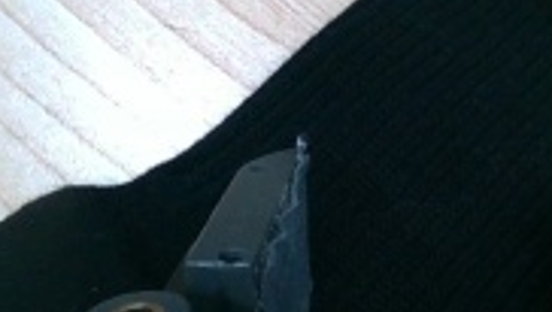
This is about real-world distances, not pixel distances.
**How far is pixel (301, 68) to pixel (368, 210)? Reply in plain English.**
It's about 3.9 cm.

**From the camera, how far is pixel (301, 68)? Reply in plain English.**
Maybe 12.5 cm.

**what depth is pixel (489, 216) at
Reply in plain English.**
Estimated at 9.3 cm.

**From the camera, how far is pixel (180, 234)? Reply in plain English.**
Roughly 9.8 cm.

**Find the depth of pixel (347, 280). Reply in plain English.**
Roughly 9.2 cm.

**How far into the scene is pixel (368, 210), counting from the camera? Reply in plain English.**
That's 9.6 cm.

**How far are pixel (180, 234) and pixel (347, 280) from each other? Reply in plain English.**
2.5 cm

